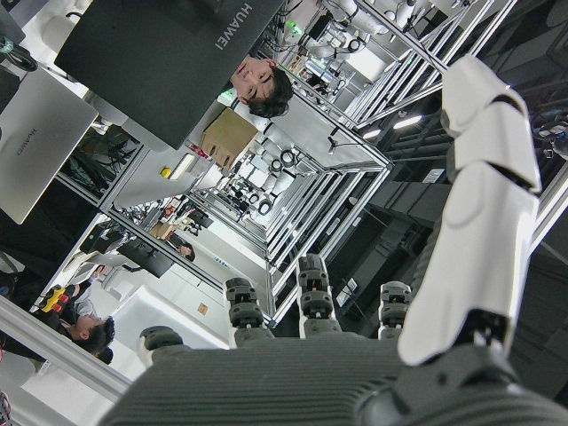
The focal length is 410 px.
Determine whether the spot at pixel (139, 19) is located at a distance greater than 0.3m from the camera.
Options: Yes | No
Yes
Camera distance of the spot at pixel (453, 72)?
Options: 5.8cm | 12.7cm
12.7cm
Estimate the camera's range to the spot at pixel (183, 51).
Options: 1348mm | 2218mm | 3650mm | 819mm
819mm
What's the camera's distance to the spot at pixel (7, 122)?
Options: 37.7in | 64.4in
37.7in
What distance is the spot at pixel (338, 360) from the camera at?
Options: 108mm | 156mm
108mm
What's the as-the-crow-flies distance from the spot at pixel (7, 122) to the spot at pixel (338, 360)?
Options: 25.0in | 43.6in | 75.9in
43.6in
